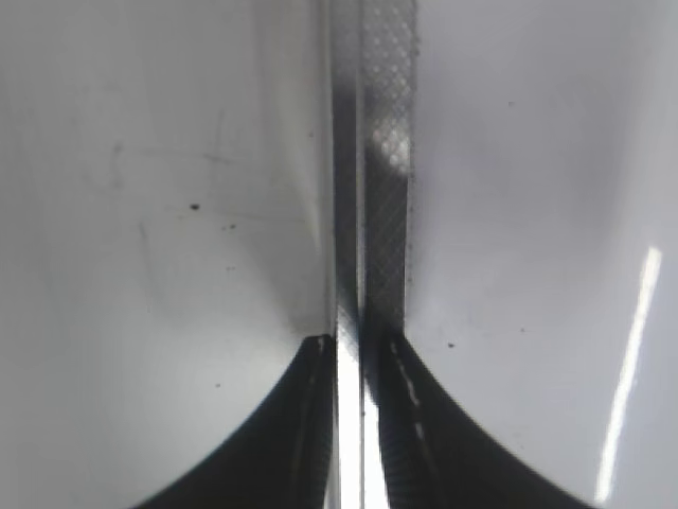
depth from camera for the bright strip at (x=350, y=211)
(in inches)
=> Somewhere near 4.3 inches.
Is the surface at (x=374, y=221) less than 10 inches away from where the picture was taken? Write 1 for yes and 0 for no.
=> 1
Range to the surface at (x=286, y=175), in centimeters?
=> About 11.2 centimeters from the camera.
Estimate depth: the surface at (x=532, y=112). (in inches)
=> Its depth is about 4.2 inches.
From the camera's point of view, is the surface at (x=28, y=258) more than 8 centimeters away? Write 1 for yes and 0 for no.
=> 1
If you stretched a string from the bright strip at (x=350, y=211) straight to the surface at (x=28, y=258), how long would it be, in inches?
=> It comes to 2.8 inches.
